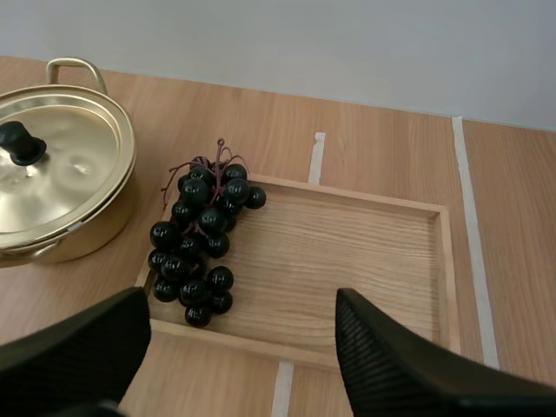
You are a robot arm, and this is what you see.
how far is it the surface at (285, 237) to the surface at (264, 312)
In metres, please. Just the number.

0.071

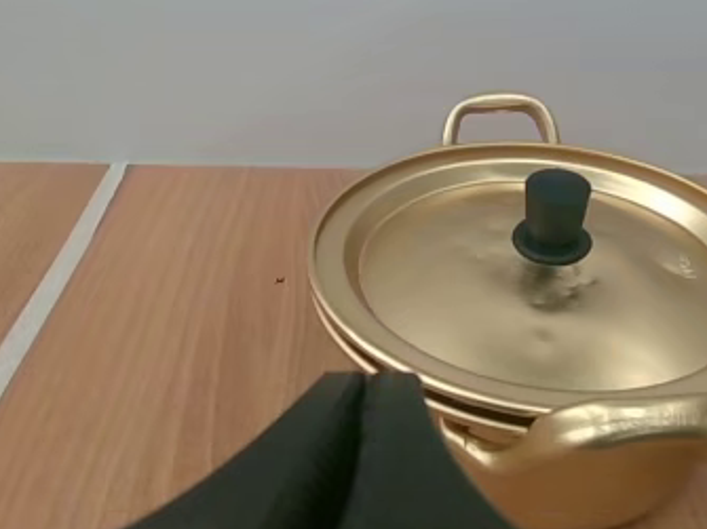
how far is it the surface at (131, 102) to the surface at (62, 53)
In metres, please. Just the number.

0.044

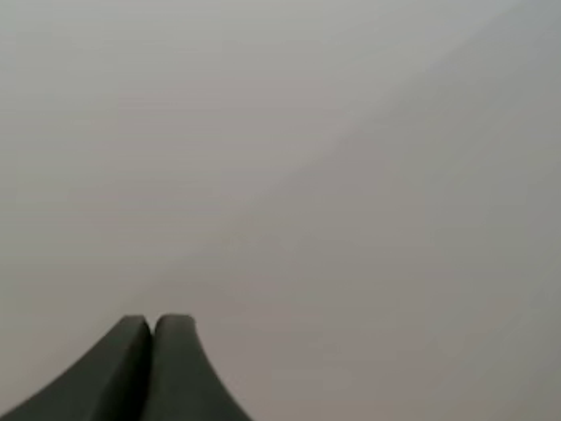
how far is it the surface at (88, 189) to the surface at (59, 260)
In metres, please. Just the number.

0.066

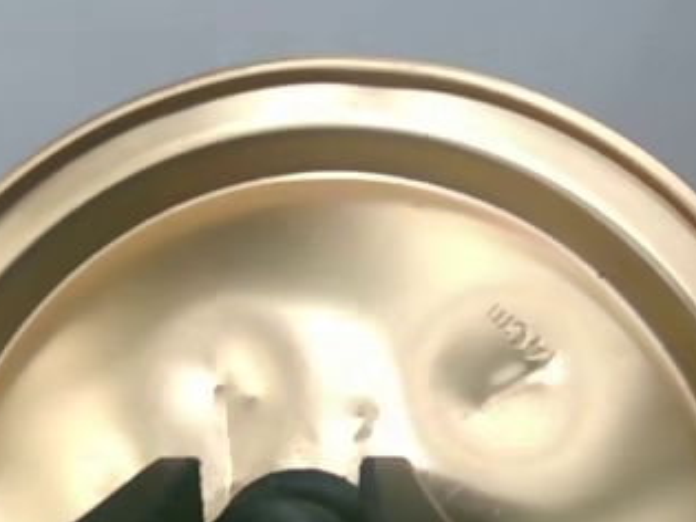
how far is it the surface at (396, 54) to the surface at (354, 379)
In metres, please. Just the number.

0.288

